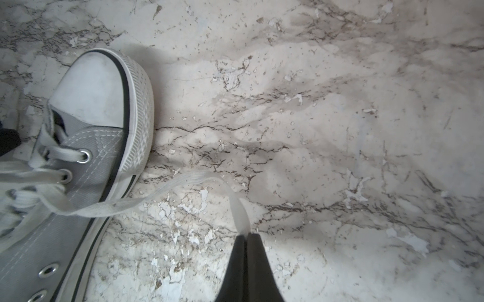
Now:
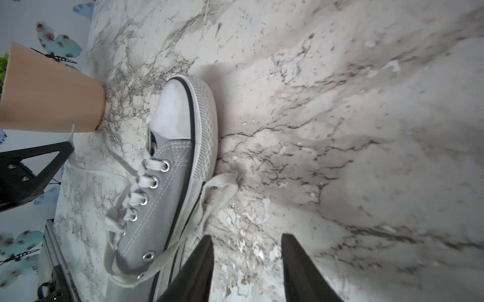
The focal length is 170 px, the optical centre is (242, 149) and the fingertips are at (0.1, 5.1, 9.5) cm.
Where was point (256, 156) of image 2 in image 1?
[195, 151]
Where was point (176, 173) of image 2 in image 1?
[100, 165]
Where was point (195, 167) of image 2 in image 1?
[126, 159]
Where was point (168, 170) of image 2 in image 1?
[88, 162]
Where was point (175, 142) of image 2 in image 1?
[102, 130]
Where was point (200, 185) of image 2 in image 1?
[129, 180]
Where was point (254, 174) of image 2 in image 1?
[193, 168]
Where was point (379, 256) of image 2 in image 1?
[283, 223]
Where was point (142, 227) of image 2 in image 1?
[40, 235]
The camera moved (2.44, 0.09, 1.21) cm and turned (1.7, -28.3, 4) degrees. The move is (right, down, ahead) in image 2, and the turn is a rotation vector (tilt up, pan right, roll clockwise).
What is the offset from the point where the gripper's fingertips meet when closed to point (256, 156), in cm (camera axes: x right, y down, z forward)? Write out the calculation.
Match in image 1: (195, 151)
Lens distortion: small
With the camera's turn undone = (195, 151) rotated by (-1.7, 28.3, -4) degrees = (281, 156)
Shift in x = 281 - 256 = 25 px
Pixels from centre = 281 - 242 = 39 px
Depth = (focal length * move right - pixels from centre * move ahead) / shift = (170 * 2.44 - 39 * 1.21) / 25 = (414.8 - 47.19) / 25 = 367.61 / 25 = 14.7 cm
Right of the camera = (x - centre x) * depth / focal length = (256 - 242) * 14.7 / 170 = 1.2 cm
Down from the camera = (y - centre y) * depth / focal length = (156 - 149) * 14.7 / 170 = 0.6 cm
From the fingertips = (right, down, depth) - fingertips = (1.2, 0.6, 14.7) - (0.1, 5.1, 9.5) = (1.1, -4.5, 5.2) cm
Between the fingers? no
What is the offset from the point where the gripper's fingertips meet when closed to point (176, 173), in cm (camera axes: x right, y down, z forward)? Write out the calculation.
Match in image 1: (100, 165)
Lens distortion: small
With the camera's turn undone = (100, 165) rotated by (-1.7, 28.3, -4) degrees = (208, 171)
Shift in x = 208 - 176 = 32 px
Pixels from centre = 208 - 242 = -34 px
Depth = (focal length * move right - pixels from centre * move ahead) / shift = (170 * 2.44 - (-34) * 1.21) / 32 = (414.8 - (-41.14)) / 32 = 455.94 / 32 = 14.2 cm
Right of the camera ~ -5.6 cm
Down from the camera ~ 1.8 cm
From the fingertips = (right, down, depth) - fingertips = (-5.6, 1.8, 14.2) - (0.1, 5.1, 9.5) = (-5.7, -3.3, 4.7) cm
Between the fingers? no
